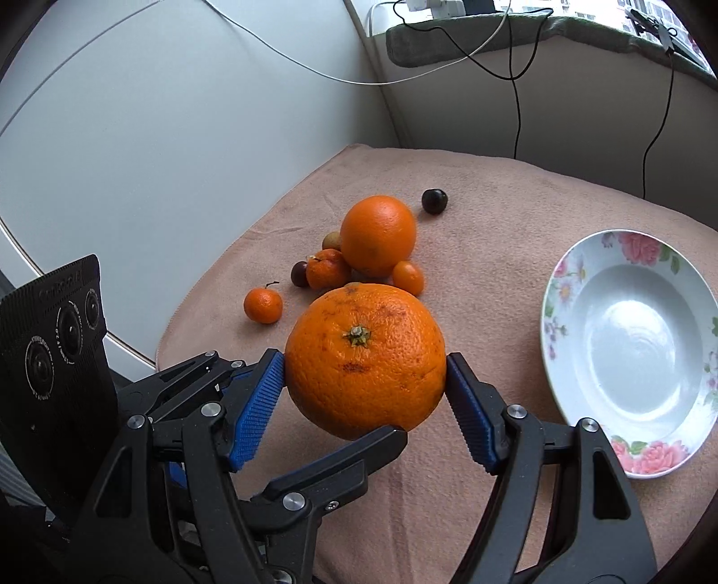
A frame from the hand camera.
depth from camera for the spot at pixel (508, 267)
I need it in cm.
The camera sees the spot at pixel (508, 267) at a depth of 20.1 cm.
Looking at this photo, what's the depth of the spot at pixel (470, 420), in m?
The spot at pixel (470, 420) is at a depth of 0.080 m.
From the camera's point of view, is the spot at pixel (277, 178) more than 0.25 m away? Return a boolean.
true
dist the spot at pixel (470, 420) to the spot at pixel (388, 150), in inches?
The distance separating the spot at pixel (470, 420) and the spot at pixel (388, 150) is roughly 16.0 in.
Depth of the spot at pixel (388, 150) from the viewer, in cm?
In camera coordinates, the spot at pixel (388, 150) has a depth of 39.7 cm.
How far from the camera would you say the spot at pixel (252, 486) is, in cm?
The z-distance from the camera to the spot at pixel (252, 486) is 15.5 cm.
